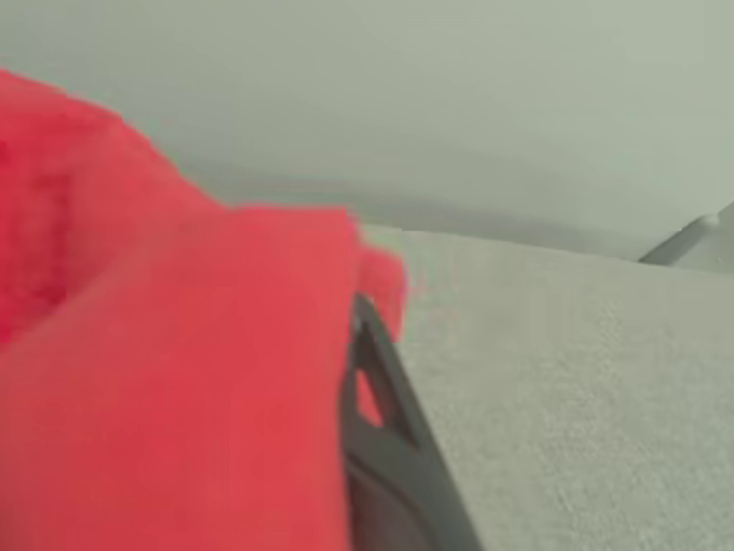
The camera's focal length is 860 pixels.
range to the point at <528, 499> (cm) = 31
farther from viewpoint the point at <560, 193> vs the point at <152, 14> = point at <560, 193>
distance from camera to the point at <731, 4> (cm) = 73
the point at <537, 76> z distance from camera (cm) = 72
